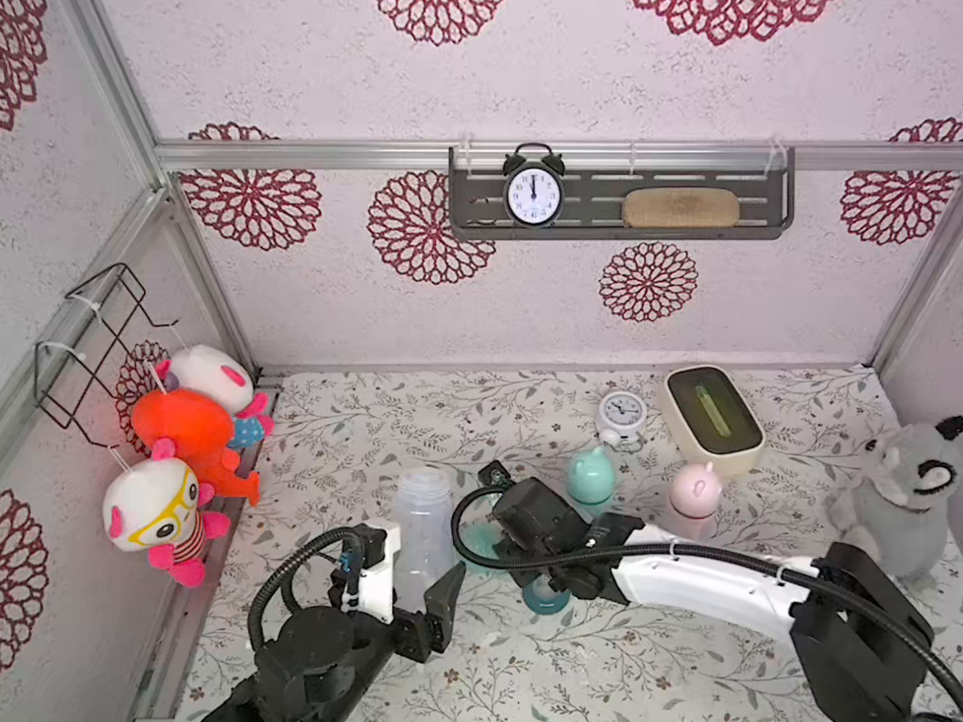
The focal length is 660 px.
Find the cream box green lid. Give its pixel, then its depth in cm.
(710, 421), 108.2 cm
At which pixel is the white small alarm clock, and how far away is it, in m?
(623, 413), 1.135 m
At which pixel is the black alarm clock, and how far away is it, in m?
(533, 188), 0.913 m
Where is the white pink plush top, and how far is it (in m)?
(203, 369), 0.955 m
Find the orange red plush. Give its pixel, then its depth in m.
(190, 420), 0.905 m
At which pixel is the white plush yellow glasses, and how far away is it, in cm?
(153, 504), 80.8 cm
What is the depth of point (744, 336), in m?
1.246
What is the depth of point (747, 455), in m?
1.046
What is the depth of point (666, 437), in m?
1.138
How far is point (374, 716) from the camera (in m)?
0.845
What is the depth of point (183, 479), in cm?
84.9
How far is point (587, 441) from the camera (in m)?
1.137
